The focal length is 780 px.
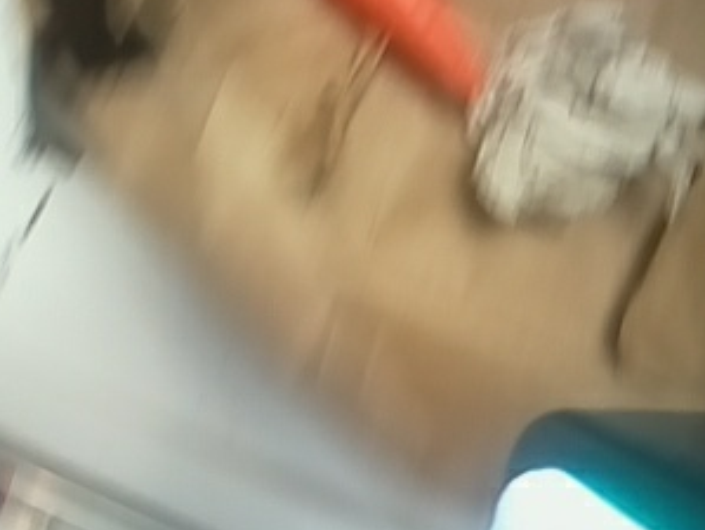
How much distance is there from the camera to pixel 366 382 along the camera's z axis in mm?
124

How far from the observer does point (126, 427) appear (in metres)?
0.251

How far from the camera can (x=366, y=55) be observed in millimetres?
249

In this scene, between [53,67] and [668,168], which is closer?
[53,67]

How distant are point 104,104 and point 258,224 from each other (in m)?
0.039

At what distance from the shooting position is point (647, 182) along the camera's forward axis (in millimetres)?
262

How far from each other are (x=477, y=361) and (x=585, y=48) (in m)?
0.099

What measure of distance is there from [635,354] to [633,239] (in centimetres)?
3.6

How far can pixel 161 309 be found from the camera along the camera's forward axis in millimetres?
251

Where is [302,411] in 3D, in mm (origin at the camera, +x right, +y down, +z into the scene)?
(-15, 47, 256)

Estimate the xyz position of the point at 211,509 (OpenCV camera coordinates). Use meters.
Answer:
(-0.045, 0.080, 0.254)

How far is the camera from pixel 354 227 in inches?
10.05

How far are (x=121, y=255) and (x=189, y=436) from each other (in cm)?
6.4

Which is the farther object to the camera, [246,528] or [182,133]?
[246,528]

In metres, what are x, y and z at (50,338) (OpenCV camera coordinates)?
(-0.099, 0.025, 0.248)

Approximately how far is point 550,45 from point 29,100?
164 mm

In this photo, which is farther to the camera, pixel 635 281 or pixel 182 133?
pixel 635 281

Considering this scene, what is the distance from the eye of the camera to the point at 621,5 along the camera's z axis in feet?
0.858

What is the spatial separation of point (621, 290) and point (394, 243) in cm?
7.1

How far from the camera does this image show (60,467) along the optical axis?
249mm

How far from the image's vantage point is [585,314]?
0.860ft
